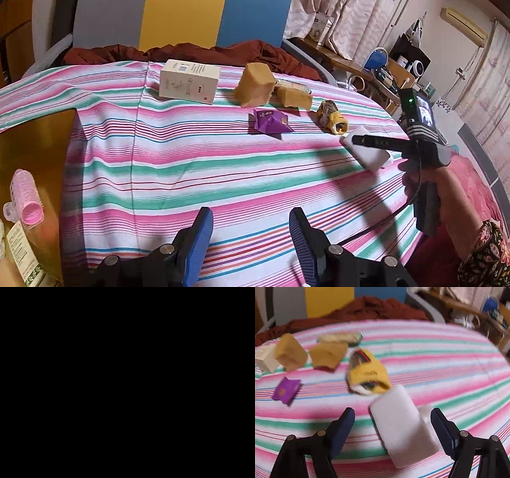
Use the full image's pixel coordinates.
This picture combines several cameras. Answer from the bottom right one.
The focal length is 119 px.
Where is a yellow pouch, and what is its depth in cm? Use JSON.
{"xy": [368, 374], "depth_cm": 16.5}
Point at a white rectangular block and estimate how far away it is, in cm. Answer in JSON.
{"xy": [404, 426], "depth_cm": 12.6}
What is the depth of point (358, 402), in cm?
17.6
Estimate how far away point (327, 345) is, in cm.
19.2
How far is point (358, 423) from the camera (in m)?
0.155
